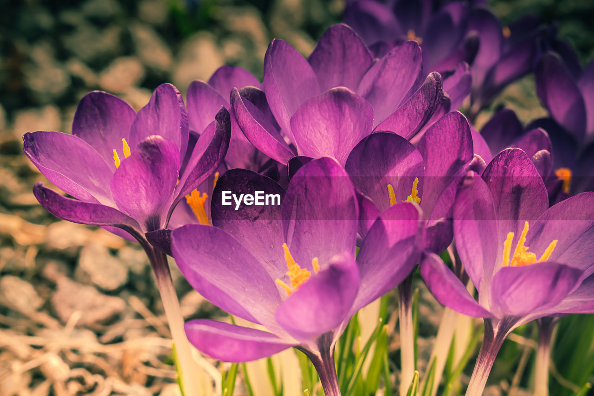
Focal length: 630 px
Of the veined petal located at 319,212 and the point at 146,127, nearest the camera position is the veined petal located at 319,212.
Between the point at 93,112 and the purple petal located at 475,230, the lens is nearest to the purple petal located at 475,230.
From the viewpoint of this photo, the crocus bloom located at 130,177 is 6.9 inches away.
